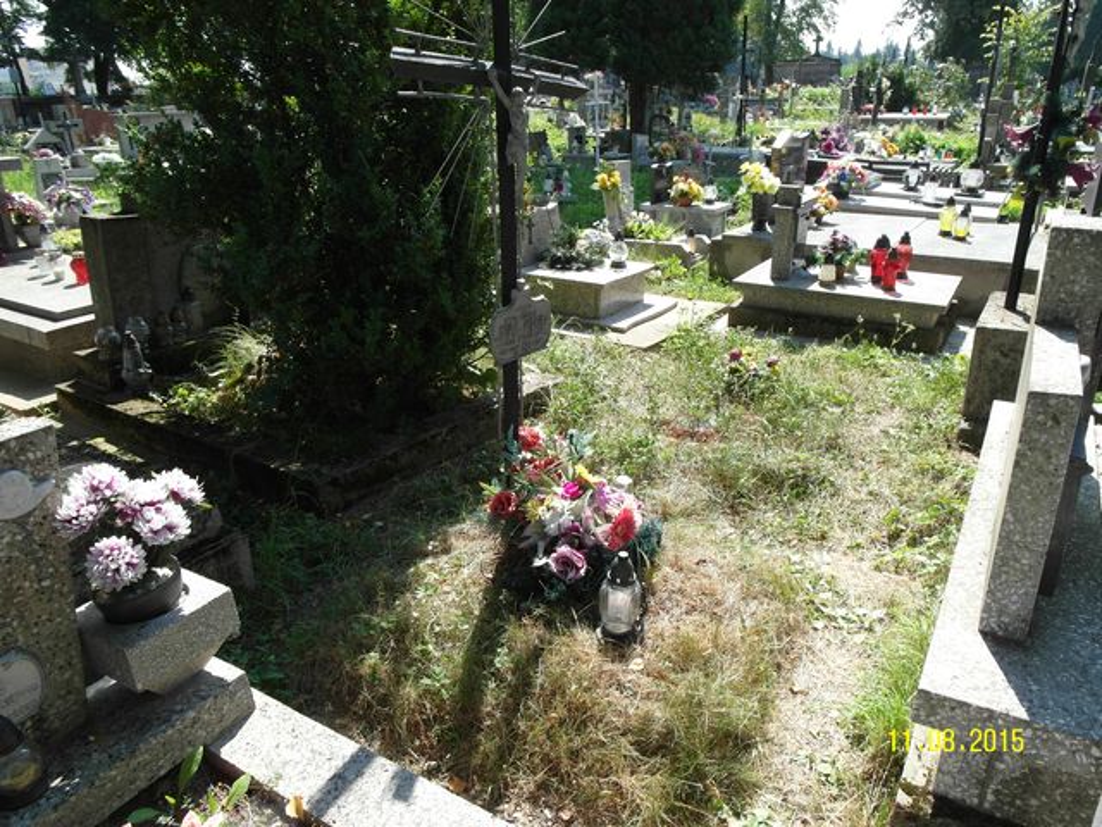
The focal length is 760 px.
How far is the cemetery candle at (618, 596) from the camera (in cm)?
221.7
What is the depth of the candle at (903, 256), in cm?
537.1
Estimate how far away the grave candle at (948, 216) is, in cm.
624.4
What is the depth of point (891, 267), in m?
5.093
